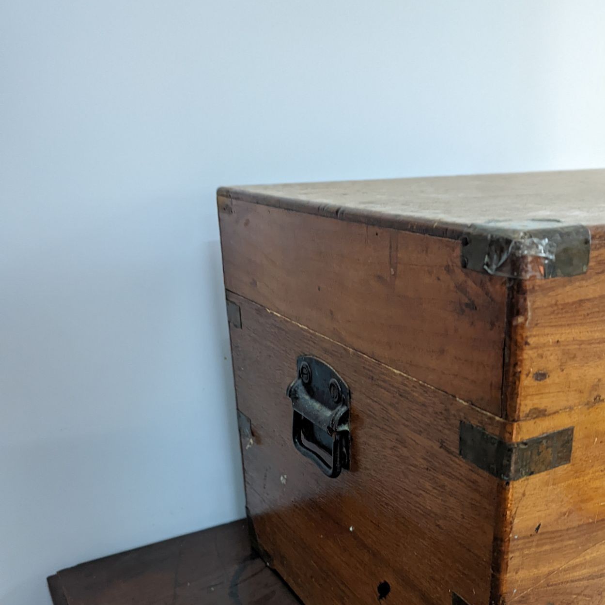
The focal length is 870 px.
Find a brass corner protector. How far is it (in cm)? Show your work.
Position in the image: (527, 250)
Edge pixels: (461, 249), (590, 250)
Size in the image = √((590 - 461)² + (250 - 249)²) = 129 px
Physical size ≈ 8.0 cm
Distance = focal length × physical size / size in the image = 870 × 8.0 / 129 = 54.0 cm
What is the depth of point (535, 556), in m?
0.63
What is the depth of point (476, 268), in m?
0.56
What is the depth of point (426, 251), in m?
0.60
